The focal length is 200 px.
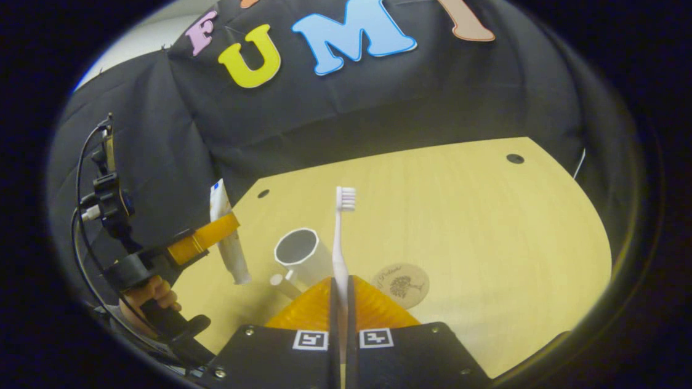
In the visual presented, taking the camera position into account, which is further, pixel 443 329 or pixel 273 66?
pixel 273 66

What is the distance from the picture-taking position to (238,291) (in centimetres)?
33.1

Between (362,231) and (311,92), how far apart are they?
0.581 m

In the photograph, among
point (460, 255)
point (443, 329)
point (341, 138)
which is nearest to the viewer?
point (443, 329)

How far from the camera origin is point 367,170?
23.12 inches

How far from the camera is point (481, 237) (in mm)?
262

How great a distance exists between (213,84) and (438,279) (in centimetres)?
118.1

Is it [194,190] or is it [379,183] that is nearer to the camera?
[379,183]

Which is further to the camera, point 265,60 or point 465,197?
point 265,60

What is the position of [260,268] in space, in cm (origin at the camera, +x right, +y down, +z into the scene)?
(-18.4, 17.9, 37.0)

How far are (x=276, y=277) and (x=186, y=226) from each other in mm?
992

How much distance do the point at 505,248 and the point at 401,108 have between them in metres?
0.531

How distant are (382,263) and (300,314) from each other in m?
0.229

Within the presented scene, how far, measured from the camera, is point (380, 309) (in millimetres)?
95

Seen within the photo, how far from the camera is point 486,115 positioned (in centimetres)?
46.3

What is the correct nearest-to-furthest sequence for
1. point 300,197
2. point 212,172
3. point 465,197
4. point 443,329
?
1. point 443,329
2. point 465,197
3. point 300,197
4. point 212,172

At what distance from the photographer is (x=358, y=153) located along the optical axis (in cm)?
72.9

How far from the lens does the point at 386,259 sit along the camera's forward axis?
0.302 metres

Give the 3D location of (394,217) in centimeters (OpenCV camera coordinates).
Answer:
(9.5, 5.1, 37.9)

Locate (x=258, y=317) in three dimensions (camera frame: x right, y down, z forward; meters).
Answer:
(-0.159, 0.256, 0.268)

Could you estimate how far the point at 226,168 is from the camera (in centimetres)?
99.0

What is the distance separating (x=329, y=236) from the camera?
0.390m

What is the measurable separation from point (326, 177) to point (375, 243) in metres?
0.336
